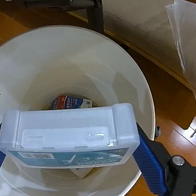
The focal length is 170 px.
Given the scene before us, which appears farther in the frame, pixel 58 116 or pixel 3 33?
pixel 3 33

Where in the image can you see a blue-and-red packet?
(70, 102)

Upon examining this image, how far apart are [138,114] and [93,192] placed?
0.423 ft

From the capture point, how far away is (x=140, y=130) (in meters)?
0.11

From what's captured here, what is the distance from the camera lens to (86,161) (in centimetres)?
10.8

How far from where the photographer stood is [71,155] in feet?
0.31

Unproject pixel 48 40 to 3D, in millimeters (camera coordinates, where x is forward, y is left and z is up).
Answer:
(257, 78, 92)

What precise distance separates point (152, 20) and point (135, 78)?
0.52 metres

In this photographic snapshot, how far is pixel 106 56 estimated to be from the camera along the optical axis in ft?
0.81

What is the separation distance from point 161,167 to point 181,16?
578 mm

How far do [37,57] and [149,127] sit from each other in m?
0.21

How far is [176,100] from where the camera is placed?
896 mm

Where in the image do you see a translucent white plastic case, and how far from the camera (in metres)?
[67, 131], 0.091 metres

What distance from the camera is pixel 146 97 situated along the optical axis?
206 mm

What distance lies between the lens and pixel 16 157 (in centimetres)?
9.7

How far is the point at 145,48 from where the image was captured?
2.227 feet

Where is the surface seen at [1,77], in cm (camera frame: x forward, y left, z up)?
(26.1, 16.6, 3.4)

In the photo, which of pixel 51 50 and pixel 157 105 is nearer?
pixel 51 50

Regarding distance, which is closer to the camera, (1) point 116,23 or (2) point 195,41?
(2) point 195,41
